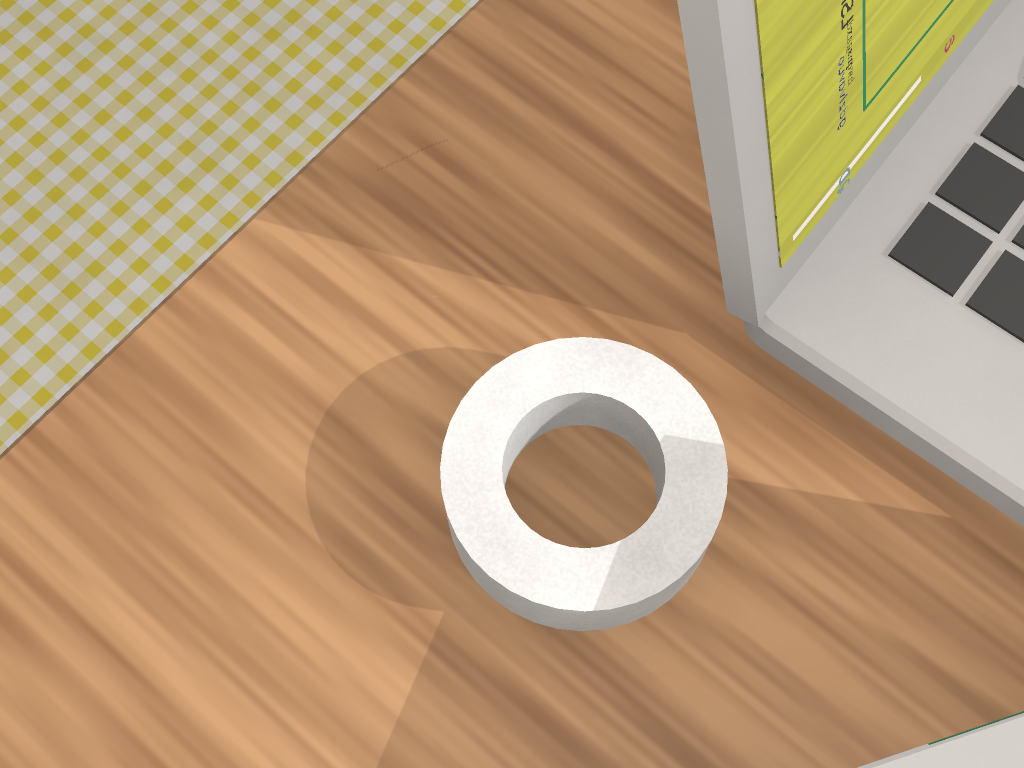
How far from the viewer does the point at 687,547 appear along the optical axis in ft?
0.821

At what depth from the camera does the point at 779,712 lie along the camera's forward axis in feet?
0.844

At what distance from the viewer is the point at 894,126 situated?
0.932ft

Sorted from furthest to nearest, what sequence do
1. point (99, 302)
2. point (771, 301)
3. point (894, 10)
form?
point (99, 302) → point (771, 301) → point (894, 10)

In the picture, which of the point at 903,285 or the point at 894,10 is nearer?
the point at 894,10

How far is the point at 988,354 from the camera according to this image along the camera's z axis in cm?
27.2

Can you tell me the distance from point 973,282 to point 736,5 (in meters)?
0.102

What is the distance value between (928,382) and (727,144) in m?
0.075

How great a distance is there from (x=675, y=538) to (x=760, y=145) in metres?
0.075

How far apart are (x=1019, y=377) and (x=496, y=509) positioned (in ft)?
0.366

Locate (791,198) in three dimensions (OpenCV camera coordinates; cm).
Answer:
(5.5, -3.6, 25.7)

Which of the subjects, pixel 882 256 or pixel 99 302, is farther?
pixel 99 302

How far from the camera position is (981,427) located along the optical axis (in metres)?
0.266

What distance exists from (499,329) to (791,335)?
2.48 inches

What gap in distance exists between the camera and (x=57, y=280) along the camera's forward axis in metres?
0.989

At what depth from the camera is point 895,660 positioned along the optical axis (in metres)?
0.261

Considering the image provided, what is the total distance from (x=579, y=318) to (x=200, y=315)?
84mm

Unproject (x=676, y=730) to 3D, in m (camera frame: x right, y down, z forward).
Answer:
(0.032, 0.068, 0.256)

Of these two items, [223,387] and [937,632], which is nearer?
[937,632]

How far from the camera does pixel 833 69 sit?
0.245m

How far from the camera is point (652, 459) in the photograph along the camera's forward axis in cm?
27.0

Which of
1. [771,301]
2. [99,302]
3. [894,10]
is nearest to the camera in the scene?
[894,10]

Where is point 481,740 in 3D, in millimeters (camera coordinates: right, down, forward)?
(-6, 70, 256)
